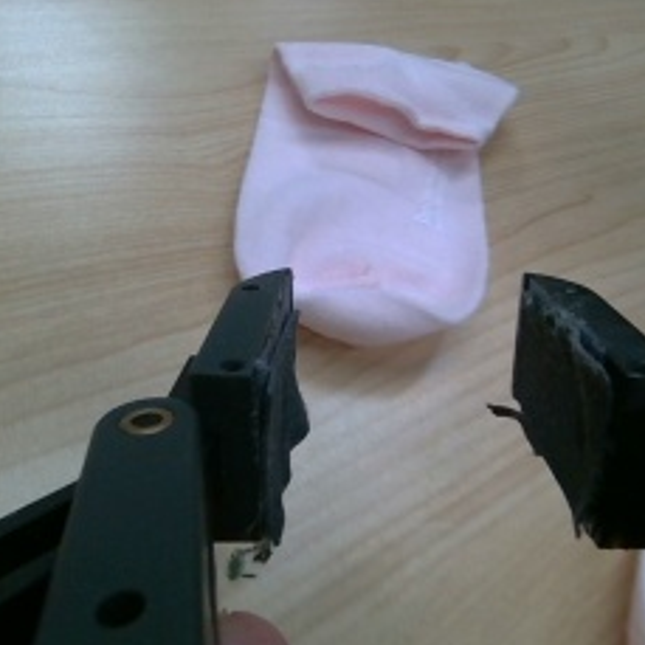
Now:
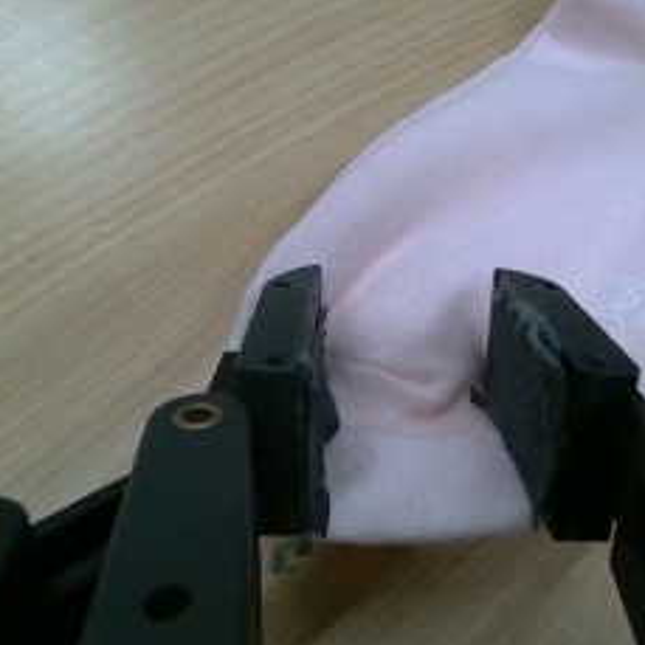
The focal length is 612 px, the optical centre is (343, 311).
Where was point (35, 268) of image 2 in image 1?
[394, 565]
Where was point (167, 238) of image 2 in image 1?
[494, 550]
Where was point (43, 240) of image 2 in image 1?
[396, 533]
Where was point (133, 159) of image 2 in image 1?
[456, 453]
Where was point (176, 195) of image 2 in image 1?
[495, 503]
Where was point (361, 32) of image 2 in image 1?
hidden
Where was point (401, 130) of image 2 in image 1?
out of view
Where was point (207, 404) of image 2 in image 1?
on the gripper
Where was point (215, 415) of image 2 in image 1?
on the gripper
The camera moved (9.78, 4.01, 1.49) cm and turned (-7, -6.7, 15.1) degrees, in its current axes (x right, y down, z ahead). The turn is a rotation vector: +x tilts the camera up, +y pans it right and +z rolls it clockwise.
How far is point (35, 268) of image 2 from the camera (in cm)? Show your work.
Match in image 1: (394, 565)
Lens distortion: small
Without the rotation = (394, 565) rotated by (7, 6.7, -15.1) degrees = (517, 456)
Parallax in x = 517 - 35 = 482 px
Pixels from centre = 517 - 343 = 174 px
Depth = (focal length × move right - pixels from centre × move ahead) / parallax = (612 × 9.78 - 174 × 1.49) / 482 = (5985.36 - 259.26) / 482 = 5726.1 / 482 = 11.9 cm
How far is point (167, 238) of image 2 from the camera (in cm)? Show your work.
Match in image 1: (494, 550)
Lens distortion: small
Without the rotation = (494, 550) rotated by (7, 6.7, -15.1) degrees = (614, 420)
Parallax in x = 614 - 167 = 447 px
Pixels from centre = 614 - 343 = 271 px
Depth = (focal length × move right - pixels from centre × move ahead) / parallax = (612 × 9.78 - 271 × 1.49) / 447 = (5985.36 - 403.79) / 447 = 5581.57 / 447 = 12.5 cm
